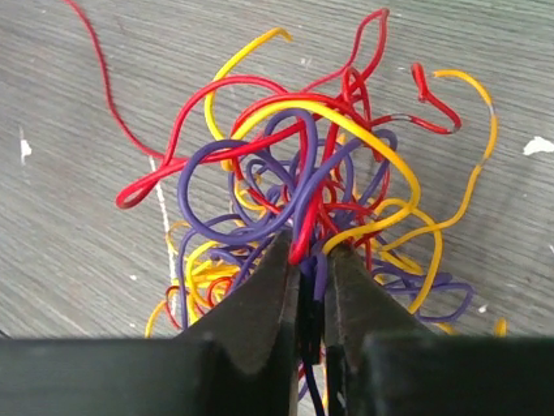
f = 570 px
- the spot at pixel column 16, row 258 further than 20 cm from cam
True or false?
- True.
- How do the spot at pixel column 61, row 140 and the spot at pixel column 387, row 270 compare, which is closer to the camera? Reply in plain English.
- Going with the spot at pixel column 387, row 270.
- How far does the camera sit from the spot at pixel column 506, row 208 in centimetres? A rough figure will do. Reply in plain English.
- 20 cm, roughly.
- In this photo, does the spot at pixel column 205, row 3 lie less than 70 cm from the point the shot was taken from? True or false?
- True.
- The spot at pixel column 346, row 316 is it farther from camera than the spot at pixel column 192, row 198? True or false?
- False.
